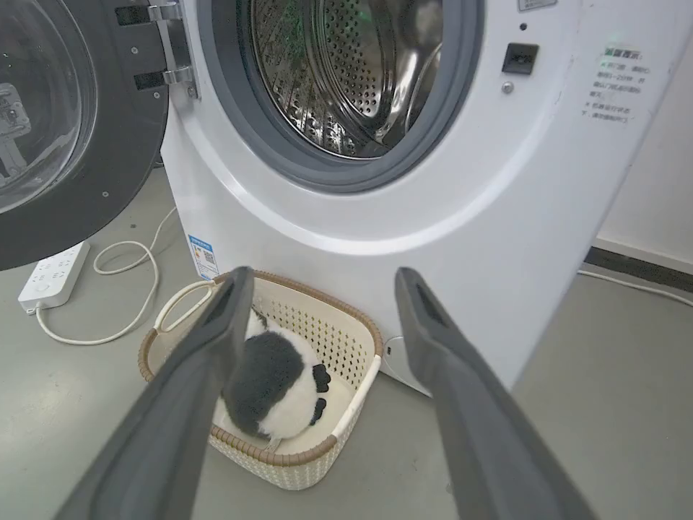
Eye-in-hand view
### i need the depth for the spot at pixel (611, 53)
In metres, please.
Around 0.241 m

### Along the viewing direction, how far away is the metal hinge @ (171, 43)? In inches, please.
Around 17.2 in

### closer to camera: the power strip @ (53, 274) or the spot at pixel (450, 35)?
The spot at pixel (450, 35)

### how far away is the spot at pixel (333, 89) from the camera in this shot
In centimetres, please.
Around 73.3 cm

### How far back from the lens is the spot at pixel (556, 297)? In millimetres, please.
Around 354 mm

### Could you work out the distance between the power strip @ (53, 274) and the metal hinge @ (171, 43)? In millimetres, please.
Around 633 mm

